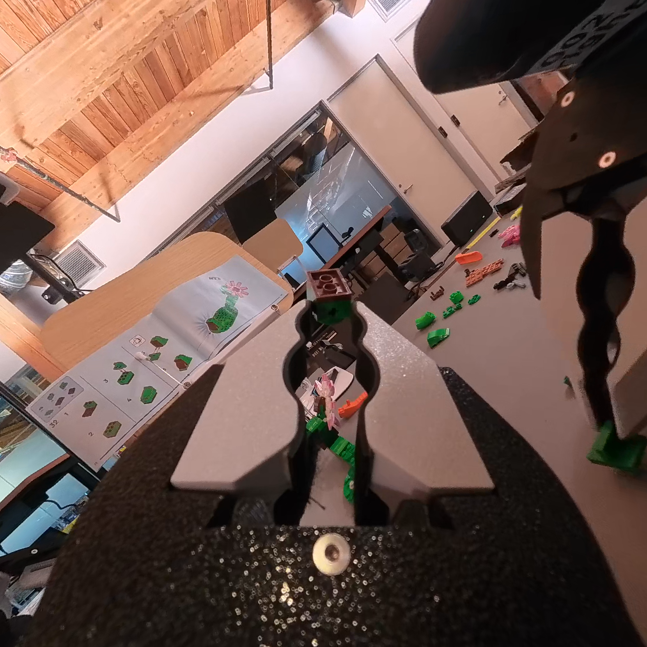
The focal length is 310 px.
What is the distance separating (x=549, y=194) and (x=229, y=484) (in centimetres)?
18.7

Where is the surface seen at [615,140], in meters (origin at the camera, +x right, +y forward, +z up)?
(0.117, 0.127, 0.072)

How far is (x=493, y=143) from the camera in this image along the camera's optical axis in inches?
173.47

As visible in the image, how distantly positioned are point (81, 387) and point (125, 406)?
0.063 meters

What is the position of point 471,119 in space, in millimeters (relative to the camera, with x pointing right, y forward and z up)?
(2017, 4353, 2756)

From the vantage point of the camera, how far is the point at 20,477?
358.0cm

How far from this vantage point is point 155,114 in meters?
3.677

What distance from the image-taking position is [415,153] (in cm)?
428.1

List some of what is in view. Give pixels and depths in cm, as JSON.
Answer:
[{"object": "green stem", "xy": [342, 449], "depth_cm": 29.3}, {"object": "brown two-stud brick", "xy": [328, 284], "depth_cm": 14.4}, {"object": "open instruction booklet", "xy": [148, 363], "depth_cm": 45.6}, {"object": "green brick", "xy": [332, 311], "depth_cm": 14.5}]

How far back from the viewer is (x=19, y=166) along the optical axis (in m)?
2.934

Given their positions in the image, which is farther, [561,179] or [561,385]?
[561,385]

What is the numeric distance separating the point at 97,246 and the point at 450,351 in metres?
4.398

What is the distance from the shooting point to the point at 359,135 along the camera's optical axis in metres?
4.167

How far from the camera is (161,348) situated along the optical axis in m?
0.472

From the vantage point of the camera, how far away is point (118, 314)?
486 millimetres

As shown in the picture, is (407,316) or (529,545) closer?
(529,545)

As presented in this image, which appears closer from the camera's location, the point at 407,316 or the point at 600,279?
the point at 600,279

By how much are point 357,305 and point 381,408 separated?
5.6cm
